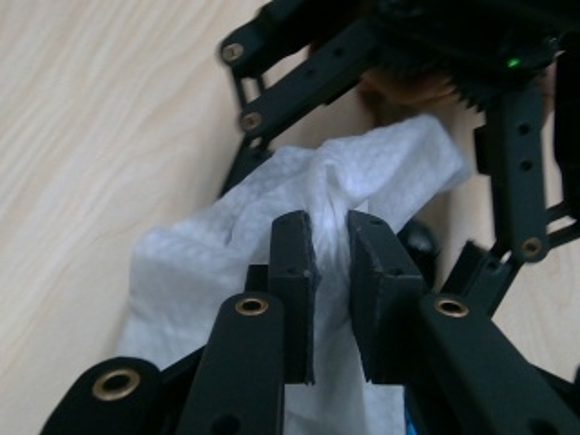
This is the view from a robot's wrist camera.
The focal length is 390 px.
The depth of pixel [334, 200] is 102 mm.
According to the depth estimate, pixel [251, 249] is 107 mm from the camera.
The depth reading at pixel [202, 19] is 222 mm.
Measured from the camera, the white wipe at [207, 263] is 103 mm away.
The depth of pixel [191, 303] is 109 mm.
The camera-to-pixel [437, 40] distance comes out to 106 mm.
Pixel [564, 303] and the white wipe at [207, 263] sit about 143 mm from each other.
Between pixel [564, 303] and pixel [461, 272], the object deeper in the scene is pixel [564, 303].
